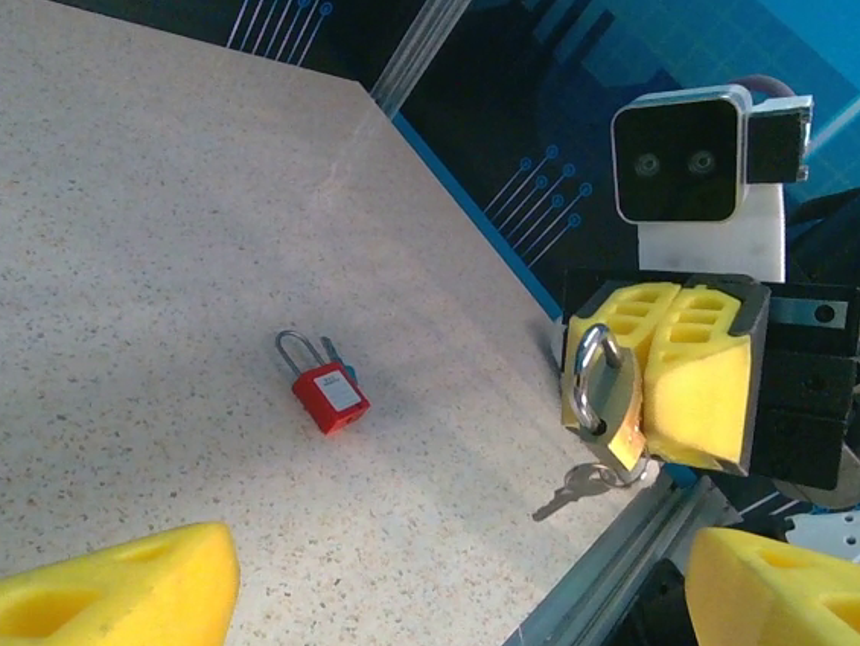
Q: For a time-of-flight sensor at the lens, would the red padlock located at (324, 387) or the larger padlock located at (609, 428) return its echo later? Answer the red padlock located at (324, 387) or the larger padlock located at (609, 428). Answer in JSON.
A: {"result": "the red padlock"}
Q: Is the strip of image to the left of the larger padlock located at (609, 428) narrower than the strip to its right? Answer in JSON.
A: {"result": "no"}
Q: If a depth map placed the red padlock located at (324, 387) at the distance where the larger padlock located at (609, 428) really is, would the mapped distance for the red padlock located at (324, 387) be too low or too high? Answer in JSON.
A: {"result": "too low"}
Q: Which one, the red padlock located at (324, 387) or the larger padlock located at (609, 428), is not the rightmost of the two? Answer in JSON.
A: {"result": "the red padlock"}
